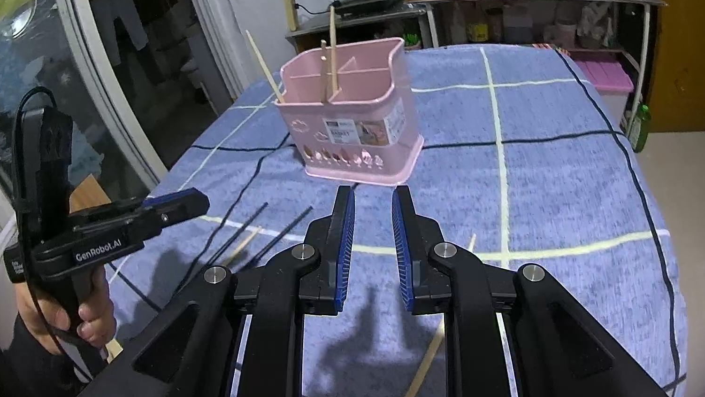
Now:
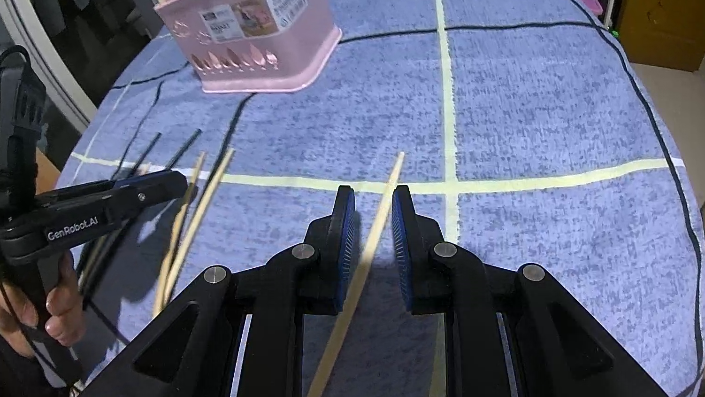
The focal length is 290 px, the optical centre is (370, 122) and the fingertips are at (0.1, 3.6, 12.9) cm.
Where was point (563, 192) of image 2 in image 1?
[574, 257]
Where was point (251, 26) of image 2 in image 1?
[368, 138]
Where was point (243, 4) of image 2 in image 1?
[366, 123]
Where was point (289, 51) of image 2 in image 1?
[393, 157]
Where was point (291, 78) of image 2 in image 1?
[391, 176]
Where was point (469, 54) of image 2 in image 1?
[518, 164]
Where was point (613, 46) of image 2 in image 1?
[623, 148]
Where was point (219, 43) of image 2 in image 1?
[335, 143]
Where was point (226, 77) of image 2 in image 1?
[333, 167]
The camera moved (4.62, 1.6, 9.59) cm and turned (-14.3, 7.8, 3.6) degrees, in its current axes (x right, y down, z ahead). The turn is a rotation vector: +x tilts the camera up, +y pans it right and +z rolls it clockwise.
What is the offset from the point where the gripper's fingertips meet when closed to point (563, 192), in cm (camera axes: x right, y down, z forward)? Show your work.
Same point in image 1: (574, 257)
Lens distortion: too large to triangulate
Depth by eye ≈ 12.9 cm
Right of the camera ≈ 10.5 cm
Down from the camera ≈ 3.8 cm
From the fingertips = (right, down, depth) - fingertips = (10.5, 3.8, 12.9) - (0.1, 3.6, 12.9) = (10.4, 0.2, 0.0) cm
Would closing now pinch that exact spot? no
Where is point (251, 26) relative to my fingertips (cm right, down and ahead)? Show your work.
Same point in image 1: (368, 138)
Lens distortion: too large to triangulate
Depth by eye ≈ 19.8 cm
Right of the camera ≈ -9.1 cm
Down from the camera ≈ -7.3 cm
From the fingertips = (right, down, depth) - fingertips = (-9.1, -7.3, 19.8) - (0.1, 3.6, 12.9) = (-9.2, -10.9, 6.9) cm
Would closing now pinch that exact spot? no
